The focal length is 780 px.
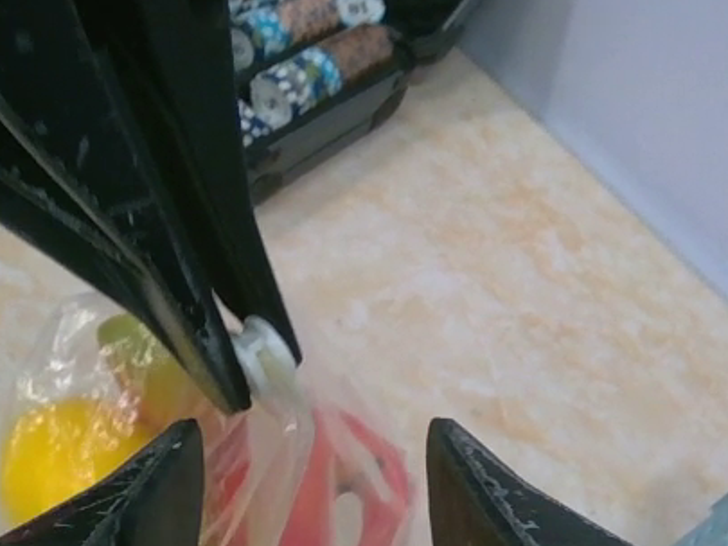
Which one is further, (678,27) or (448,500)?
(678,27)

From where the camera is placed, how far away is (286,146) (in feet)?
1.681

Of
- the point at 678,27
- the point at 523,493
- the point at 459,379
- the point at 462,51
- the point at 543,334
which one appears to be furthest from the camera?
the point at 462,51

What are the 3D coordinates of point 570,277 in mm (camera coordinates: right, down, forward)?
(152, 4, 580)

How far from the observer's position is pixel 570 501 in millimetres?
446

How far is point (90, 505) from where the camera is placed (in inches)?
3.77

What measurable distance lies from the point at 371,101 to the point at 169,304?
467mm

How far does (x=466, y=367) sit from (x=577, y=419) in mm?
77

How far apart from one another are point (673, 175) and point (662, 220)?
4.0cm

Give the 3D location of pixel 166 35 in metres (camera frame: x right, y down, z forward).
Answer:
(-0.030, -0.036, 0.120)

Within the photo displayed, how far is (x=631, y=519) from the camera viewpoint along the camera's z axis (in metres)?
0.450

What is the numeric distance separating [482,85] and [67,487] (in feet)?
1.834

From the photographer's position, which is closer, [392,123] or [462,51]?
[392,123]

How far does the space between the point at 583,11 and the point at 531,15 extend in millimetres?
57

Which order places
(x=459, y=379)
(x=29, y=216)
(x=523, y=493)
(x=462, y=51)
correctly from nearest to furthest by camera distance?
(x=523, y=493)
(x=29, y=216)
(x=459, y=379)
(x=462, y=51)

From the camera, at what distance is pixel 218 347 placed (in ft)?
0.483

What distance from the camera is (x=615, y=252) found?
615mm

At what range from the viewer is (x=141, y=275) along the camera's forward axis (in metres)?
0.146

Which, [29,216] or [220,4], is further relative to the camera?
[29,216]

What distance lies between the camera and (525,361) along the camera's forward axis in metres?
0.509

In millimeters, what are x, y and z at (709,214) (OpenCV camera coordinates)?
(280, -46, 645)

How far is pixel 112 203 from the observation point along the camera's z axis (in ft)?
0.410

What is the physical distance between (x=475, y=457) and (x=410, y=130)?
1.787 ft
